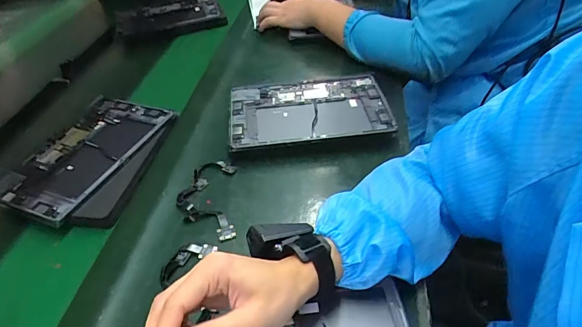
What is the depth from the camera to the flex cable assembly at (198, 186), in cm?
54.4
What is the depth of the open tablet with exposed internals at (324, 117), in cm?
64.0
